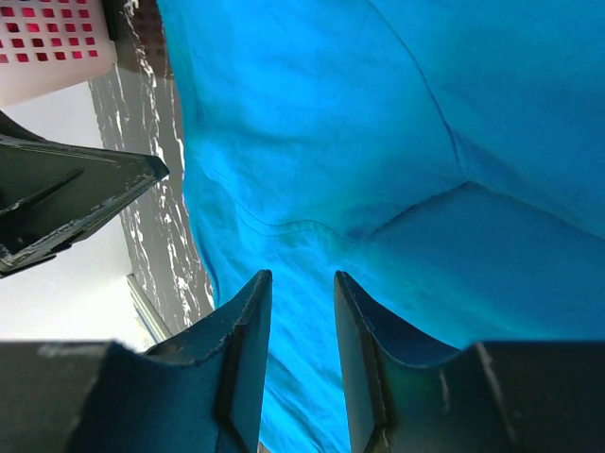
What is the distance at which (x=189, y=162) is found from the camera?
0.869 feet

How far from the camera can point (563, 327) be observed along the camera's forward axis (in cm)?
10.2

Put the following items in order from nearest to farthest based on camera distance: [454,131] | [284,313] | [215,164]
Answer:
[454,131]
[215,164]
[284,313]

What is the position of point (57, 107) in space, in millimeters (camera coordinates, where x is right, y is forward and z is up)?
(-344, 506, 171)

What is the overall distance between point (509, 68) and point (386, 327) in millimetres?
71

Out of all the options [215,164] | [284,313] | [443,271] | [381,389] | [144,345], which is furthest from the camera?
[144,345]

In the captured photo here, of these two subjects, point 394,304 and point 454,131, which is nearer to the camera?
point 454,131

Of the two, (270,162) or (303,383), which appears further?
(303,383)

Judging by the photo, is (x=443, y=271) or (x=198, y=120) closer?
(x=443, y=271)

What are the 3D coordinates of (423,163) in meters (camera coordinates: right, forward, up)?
(0.037, 0.118, 0.021)

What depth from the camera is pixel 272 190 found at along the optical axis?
165 millimetres

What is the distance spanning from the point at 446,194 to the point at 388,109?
1.35 inches

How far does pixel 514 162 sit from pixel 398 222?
0.05 metres

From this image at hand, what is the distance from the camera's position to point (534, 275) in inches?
4.12

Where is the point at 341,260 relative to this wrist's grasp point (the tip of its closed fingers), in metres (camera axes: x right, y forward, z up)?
(0.018, 0.018, 0.006)

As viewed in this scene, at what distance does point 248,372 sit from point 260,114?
5.12 inches

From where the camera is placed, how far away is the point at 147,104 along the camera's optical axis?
324 mm

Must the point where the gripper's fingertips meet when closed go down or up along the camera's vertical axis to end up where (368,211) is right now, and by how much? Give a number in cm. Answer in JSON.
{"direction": "up", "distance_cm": 2.7}

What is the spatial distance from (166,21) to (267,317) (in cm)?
19.4

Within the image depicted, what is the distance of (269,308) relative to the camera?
138mm

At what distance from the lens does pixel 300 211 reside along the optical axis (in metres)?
0.16

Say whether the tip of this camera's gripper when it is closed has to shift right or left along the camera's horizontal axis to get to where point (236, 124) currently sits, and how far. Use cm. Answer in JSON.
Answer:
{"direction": "left", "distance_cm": 3.5}

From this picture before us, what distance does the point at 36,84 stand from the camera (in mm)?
308

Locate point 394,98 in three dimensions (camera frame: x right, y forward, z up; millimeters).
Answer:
(29, 119, 43)

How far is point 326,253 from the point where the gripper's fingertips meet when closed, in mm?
21

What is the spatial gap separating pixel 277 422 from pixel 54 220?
22.4 cm

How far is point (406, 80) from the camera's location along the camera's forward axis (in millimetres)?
114
